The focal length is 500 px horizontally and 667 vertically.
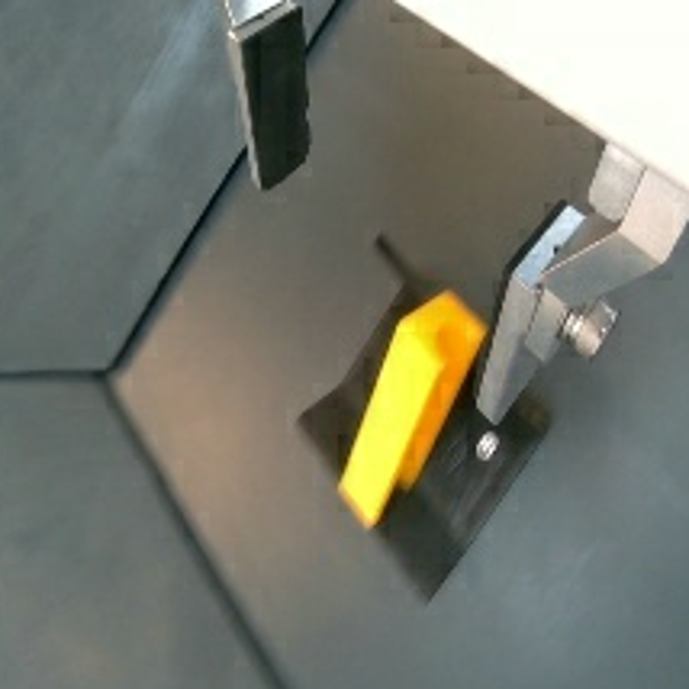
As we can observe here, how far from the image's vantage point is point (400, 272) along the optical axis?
0.293 metres

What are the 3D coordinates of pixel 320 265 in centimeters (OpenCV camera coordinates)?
(-1.8, -4.5, 38.6)

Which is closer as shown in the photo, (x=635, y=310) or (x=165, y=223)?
(x=635, y=310)

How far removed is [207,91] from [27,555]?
0.292m

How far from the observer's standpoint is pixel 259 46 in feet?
0.463

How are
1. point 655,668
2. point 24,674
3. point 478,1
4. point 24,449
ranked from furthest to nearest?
point 24,449
point 24,674
point 655,668
point 478,1

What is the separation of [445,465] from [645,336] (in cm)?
13.5

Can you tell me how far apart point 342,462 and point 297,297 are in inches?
4.39

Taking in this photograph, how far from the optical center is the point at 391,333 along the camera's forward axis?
0.350 m

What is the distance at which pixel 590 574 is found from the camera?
0.961ft

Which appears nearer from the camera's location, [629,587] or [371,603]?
[629,587]

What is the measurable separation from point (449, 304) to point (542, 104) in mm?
150

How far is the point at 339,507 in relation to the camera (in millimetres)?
355

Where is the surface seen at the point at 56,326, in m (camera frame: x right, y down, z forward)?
(-0.241, -0.011, 0.423)

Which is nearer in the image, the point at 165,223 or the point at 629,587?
the point at 629,587

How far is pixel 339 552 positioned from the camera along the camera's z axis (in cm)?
35.1

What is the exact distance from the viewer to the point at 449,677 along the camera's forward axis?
0.314 m

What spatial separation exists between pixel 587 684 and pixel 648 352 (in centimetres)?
15.2

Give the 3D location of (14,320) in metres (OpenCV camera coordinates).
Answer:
(-0.272, -0.015, 0.416)

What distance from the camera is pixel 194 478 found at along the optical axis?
1.319 feet

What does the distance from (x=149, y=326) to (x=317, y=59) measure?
0.724ft

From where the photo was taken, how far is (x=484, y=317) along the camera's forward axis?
1.103 feet

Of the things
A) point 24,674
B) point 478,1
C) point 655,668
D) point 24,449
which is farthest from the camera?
point 24,449
